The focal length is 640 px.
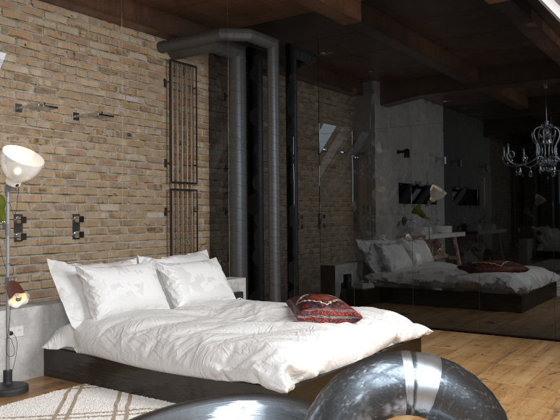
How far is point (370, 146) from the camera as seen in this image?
6.66 metres

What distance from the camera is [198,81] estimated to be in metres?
6.23

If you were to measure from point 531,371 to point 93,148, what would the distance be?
12.2 feet

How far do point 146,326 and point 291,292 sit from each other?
3099 millimetres

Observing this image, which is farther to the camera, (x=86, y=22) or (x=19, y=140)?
(x=86, y=22)

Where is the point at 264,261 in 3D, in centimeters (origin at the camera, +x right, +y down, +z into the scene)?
(-18, 59, 744)

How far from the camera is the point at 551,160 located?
5.65m

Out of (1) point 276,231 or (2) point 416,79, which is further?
(1) point 276,231

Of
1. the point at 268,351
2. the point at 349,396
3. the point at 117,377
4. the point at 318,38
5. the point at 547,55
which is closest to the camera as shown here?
the point at 349,396

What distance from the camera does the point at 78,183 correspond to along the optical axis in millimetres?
5066

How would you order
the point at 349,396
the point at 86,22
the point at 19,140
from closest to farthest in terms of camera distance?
the point at 349,396, the point at 19,140, the point at 86,22

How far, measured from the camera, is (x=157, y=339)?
4.01 meters

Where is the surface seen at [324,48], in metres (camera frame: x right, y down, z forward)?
(0.49, -1.76, 6.99)

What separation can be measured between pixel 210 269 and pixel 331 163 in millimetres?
2086

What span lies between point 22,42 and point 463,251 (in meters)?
4.21

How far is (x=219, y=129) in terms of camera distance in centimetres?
648

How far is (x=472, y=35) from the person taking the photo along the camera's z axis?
6051 mm

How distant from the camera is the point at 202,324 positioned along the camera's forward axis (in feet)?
13.8

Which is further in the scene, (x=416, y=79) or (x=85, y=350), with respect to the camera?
(x=416, y=79)

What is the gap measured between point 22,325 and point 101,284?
1.92ft

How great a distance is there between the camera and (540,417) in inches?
138

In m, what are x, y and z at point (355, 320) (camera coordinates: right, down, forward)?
(0.50, 0.73, 4.27)

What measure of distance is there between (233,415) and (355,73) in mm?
5439
